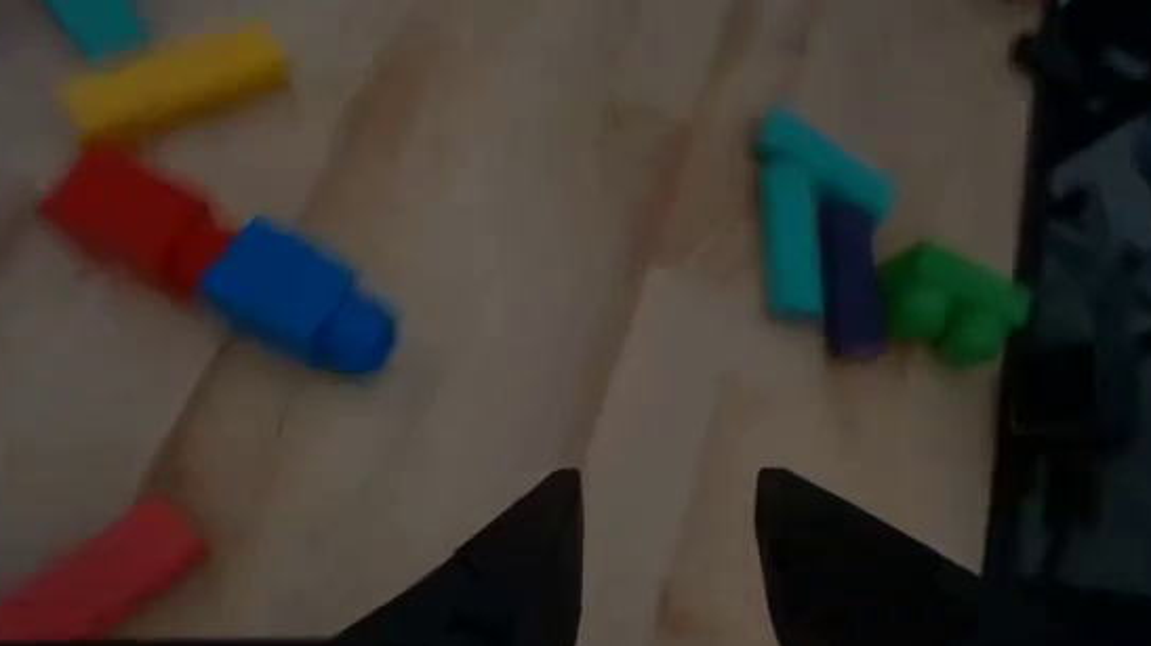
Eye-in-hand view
[request] Which direction, left or right as seen in the image, should the yellow block at (194, 76) be nudged to get it closer to the chunky green block at (956, 304)?
[reply] right
[request] With x counting up from the image's left edge, would assigning the cyan block at (792, 139)'s x to the red block at (76, 600) by mistake give an x that is too large or too small?
[reply] too large
[request] Passing an item from the spot of the red block at (76, 600) to the spot of the cyan block at (792, 139), which image direction does it move: right or left?
[reply] right
[request] If you stuck a marker halfway between the chunky green block at (956, 304) and the yellow block at (194, 76), which side of the marker would the yellow block at (194, 76) be on, left or right?
[reply] left
